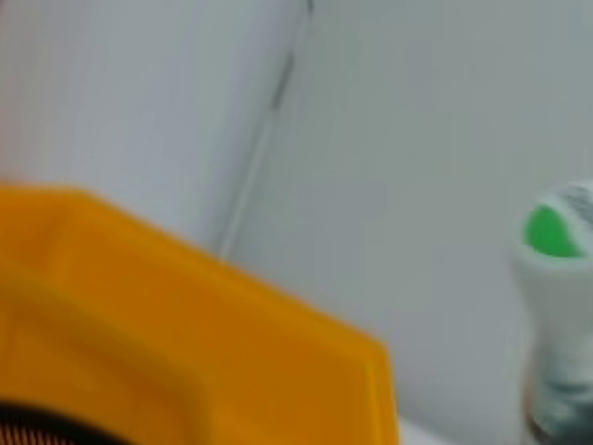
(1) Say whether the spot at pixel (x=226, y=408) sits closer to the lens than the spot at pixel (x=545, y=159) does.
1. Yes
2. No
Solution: 1
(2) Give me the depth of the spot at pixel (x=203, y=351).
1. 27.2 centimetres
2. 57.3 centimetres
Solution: 2
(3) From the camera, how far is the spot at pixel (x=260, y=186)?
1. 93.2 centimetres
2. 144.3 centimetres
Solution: 1
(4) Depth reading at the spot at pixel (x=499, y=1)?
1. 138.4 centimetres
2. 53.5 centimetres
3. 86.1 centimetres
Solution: 3
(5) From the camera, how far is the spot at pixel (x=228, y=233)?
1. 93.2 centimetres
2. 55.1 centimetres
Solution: 1
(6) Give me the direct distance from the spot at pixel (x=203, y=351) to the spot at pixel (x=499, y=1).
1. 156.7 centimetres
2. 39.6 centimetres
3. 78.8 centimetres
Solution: 2
